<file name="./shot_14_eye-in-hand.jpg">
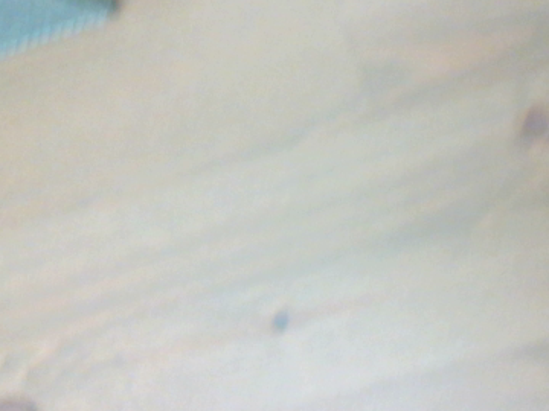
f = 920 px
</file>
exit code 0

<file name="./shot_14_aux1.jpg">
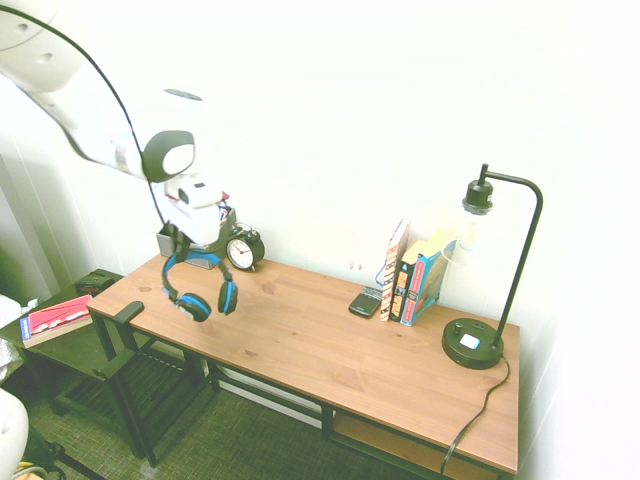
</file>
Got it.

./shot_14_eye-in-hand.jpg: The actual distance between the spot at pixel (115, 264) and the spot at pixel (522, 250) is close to 0.144 meters.
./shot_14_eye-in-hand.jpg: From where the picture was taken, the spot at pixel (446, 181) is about 0.311 meters away.
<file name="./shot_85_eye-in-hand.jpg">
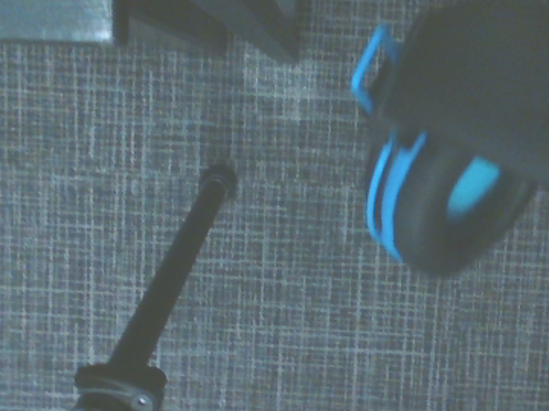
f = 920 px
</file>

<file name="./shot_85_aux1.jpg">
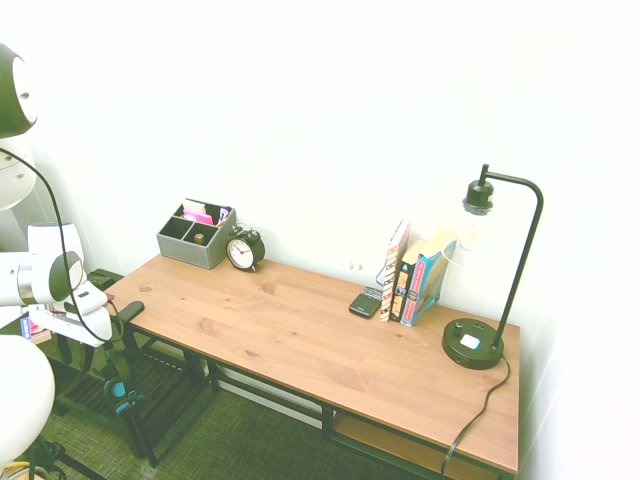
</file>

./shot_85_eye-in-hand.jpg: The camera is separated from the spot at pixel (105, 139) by 0.806 meters.
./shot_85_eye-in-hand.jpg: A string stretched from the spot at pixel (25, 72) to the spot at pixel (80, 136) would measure 0.070 meters.
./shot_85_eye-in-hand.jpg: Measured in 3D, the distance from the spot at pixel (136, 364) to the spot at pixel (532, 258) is 0.426 meters.
